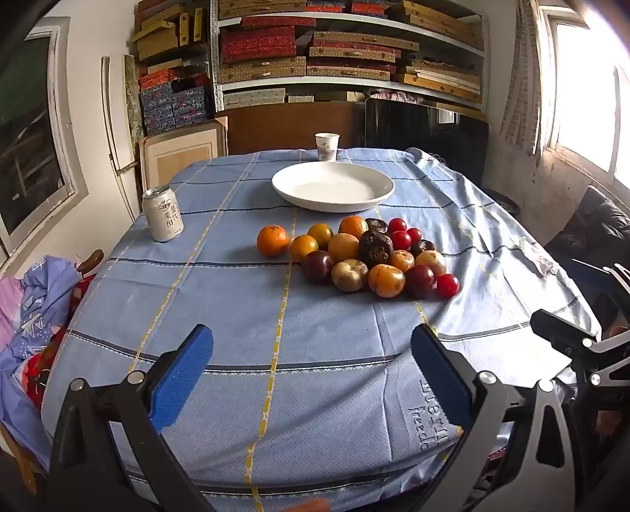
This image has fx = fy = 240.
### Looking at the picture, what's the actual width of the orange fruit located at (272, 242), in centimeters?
Around 4.7 cm.

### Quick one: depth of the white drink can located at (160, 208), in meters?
Around 0.345 m.

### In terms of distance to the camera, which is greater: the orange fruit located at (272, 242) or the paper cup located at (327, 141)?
The paper cup.

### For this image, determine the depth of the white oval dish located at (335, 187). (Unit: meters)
Around 0.532 m.

